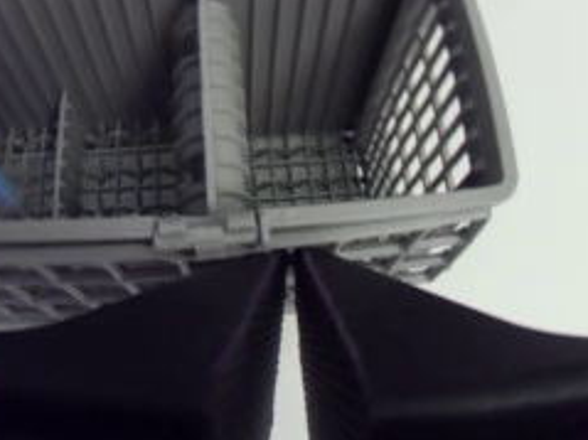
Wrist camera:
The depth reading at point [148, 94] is 204 millimeters.
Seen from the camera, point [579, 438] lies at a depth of 47 millimeters.
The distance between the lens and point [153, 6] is 167 millimeters.
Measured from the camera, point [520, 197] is 234 millimeters away.
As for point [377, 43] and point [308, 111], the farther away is point [308, 111].
